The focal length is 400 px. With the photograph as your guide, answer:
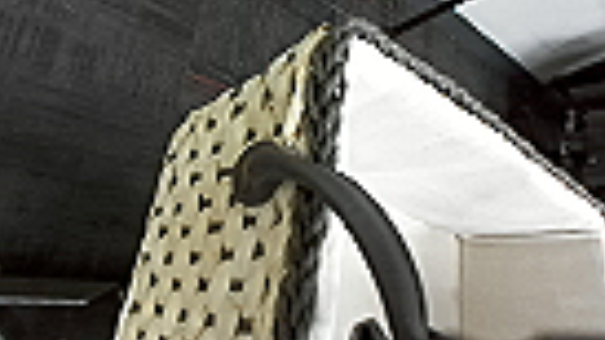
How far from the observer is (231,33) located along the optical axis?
3.302 ft

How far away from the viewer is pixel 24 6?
0.733m

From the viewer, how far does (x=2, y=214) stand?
67.2cm

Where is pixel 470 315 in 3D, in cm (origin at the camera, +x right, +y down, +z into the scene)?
(18.7, 16.3, 43.5)

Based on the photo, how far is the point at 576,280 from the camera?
0.377 metres

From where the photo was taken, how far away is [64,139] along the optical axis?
29.32 inches

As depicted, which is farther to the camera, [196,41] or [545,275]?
[196,41]

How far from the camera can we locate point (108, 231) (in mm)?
768

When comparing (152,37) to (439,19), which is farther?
(439,19)

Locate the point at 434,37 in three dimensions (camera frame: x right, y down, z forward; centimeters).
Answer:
(53.9, -53.9, 159.1)

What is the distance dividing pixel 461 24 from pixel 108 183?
57.88 inches

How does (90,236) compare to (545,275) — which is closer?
(545,275)

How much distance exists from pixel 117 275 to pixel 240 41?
24.51 inches

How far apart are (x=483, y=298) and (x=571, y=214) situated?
132 millimetres

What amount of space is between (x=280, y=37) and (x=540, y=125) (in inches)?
63.01

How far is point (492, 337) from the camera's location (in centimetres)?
41.6

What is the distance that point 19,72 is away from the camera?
0.715 meters

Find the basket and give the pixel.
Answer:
(443, 174)
